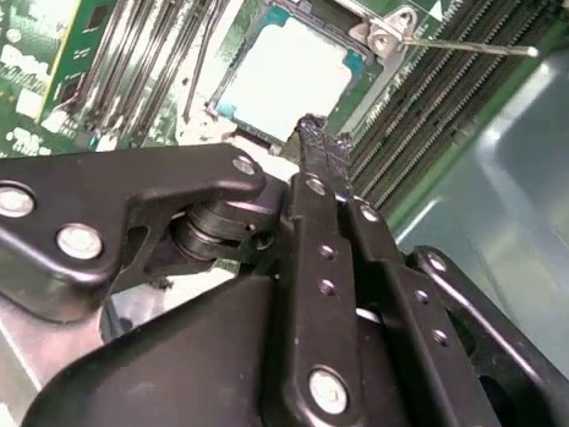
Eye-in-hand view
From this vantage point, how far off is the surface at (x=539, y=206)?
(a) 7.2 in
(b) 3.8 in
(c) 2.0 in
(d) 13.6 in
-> (a)
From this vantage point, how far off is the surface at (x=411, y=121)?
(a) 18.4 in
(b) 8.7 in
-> (b)
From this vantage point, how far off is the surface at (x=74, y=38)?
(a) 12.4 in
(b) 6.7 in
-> (b)
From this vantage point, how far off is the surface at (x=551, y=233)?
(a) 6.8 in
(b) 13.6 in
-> (a)
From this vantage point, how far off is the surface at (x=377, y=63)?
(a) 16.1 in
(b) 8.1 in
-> (b)
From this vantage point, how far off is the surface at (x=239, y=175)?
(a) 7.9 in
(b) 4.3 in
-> (b)
